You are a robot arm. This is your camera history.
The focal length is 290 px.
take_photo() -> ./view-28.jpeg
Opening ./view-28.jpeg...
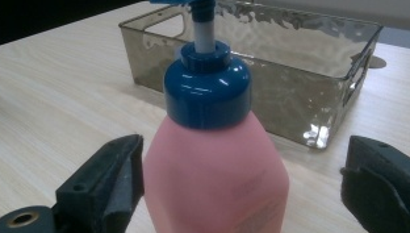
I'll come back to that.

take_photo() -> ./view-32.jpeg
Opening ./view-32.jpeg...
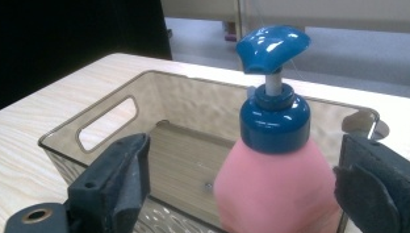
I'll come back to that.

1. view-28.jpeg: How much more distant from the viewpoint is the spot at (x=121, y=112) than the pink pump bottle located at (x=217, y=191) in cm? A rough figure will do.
21 cm.
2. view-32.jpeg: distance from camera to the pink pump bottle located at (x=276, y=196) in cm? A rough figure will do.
15 cm.
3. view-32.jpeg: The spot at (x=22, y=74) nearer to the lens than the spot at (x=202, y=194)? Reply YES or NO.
NO.
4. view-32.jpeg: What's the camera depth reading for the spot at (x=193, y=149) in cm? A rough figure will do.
34 cm.
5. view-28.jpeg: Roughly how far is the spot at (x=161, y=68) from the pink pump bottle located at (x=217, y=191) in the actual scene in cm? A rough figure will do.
24 cm.
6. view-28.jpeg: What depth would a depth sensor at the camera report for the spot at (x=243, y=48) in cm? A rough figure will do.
43 cm.
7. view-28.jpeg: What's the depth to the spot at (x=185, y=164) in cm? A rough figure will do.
12 cm.
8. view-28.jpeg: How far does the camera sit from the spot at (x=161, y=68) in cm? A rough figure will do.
34 cm.
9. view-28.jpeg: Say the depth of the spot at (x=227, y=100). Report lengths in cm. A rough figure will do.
11 cm.
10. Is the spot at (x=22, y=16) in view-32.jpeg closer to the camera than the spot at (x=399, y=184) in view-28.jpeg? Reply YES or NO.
NO.
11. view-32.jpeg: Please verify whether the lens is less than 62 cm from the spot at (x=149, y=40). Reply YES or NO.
NO.
